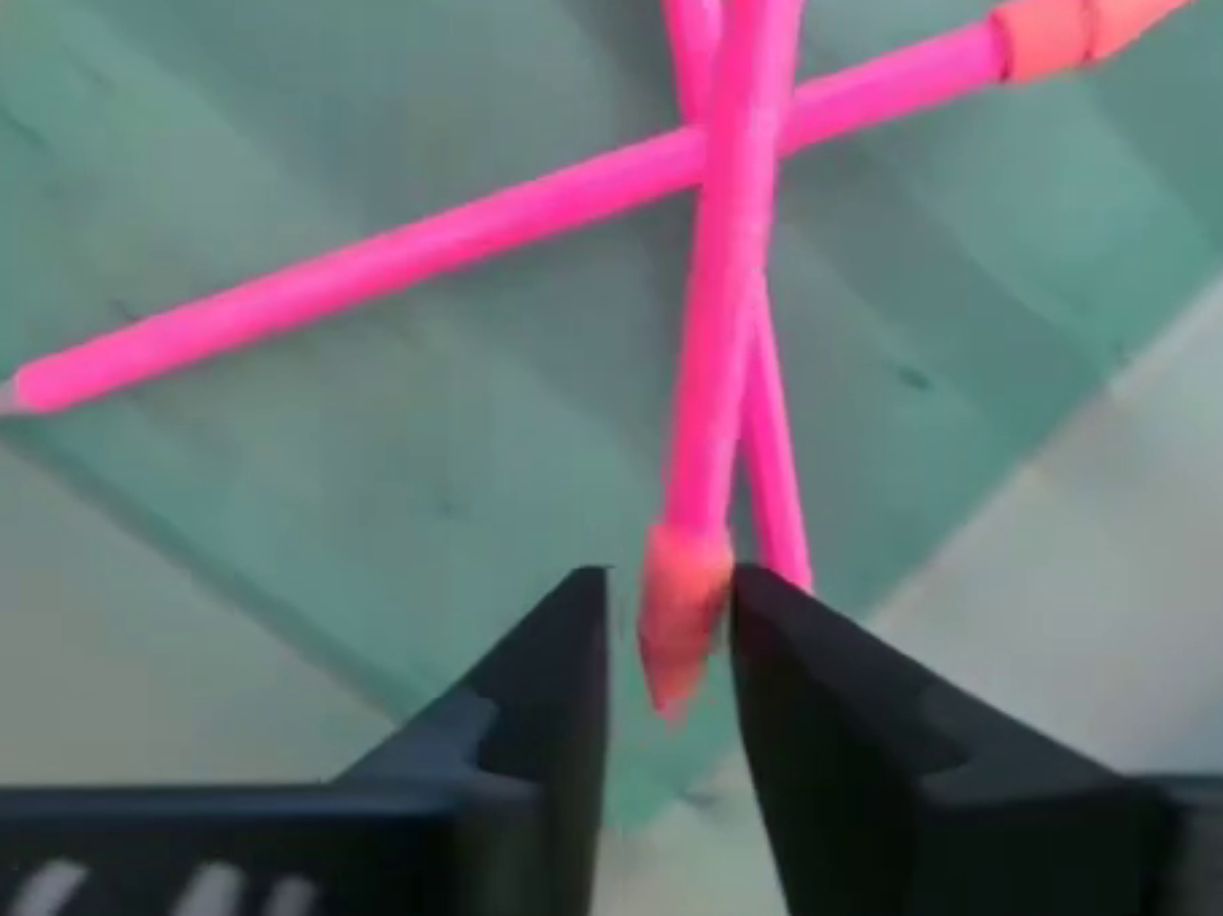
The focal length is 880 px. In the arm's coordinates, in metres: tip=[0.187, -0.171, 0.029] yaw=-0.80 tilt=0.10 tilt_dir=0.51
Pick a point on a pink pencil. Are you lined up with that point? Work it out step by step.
Pink pencil: at (1097, 14)
Where the gripper would land: (681, 601)
Error right in the image ≈ 0.058 m
Error up in the image ≈ 0.074 m
Image right, in the arm's axes = (cos(yaw), sin(yaw)) = (cos(-0.80), sin(-0.80)) = (0.697, -0.717)
Image up, in the arm's axes = (-sin(yaw), cos(yaw)) = (0.717, 0.697)
Move = error right × image right + error up × image up = 0.058 × (0.697, -0.717) + 0.074 × (0.717, 0.697) = (0.093, 0.010) m
Target = tip + move = (0.187, -0.171) + (0.093, 0.010) = (0.280, -0.161) m
Distance to move = √(0.093² + 0.010²) = 0.094 m
Lined up (within 0.02 m)? 0.094 ≥ 0.02, so no
